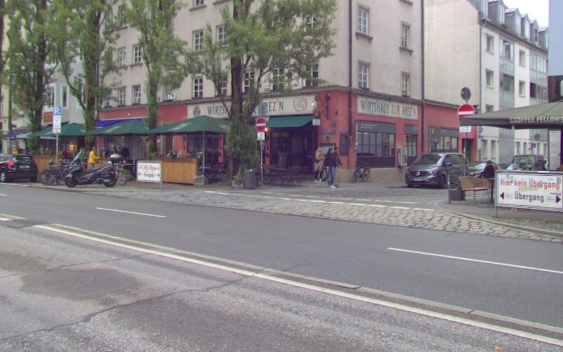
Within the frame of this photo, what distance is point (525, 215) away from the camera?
484 inches

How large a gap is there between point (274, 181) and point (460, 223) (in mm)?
16933

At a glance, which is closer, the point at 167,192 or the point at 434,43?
the point at 167,192

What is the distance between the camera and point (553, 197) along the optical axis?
10992mm

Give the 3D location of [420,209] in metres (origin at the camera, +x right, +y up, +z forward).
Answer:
(3.63, -0.83, 13.79)

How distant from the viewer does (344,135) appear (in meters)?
26.8

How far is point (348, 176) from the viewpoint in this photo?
27.0m

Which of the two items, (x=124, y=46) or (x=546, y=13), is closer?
(x=546, y=13)

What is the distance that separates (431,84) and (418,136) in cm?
1131

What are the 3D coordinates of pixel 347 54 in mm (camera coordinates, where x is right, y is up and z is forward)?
(3432, 6091, 26806)

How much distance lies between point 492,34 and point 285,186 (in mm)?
27561

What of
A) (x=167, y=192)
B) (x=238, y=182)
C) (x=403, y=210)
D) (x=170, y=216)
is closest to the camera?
(x=170, y=216)

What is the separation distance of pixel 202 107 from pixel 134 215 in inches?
840

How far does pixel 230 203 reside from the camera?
1571cm

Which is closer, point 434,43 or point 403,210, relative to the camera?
point 403,210

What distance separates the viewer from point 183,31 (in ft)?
113

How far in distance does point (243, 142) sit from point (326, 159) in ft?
12.8

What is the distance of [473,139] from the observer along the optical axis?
131 ft

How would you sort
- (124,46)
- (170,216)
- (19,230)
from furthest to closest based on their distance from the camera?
(124,46), (170,216), (19,230)

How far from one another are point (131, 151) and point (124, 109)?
3.11 m

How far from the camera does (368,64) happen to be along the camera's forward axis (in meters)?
28.3

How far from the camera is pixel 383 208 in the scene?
46.1 ft

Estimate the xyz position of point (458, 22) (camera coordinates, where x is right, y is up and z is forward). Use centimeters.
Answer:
(1397, 1174, 4079)
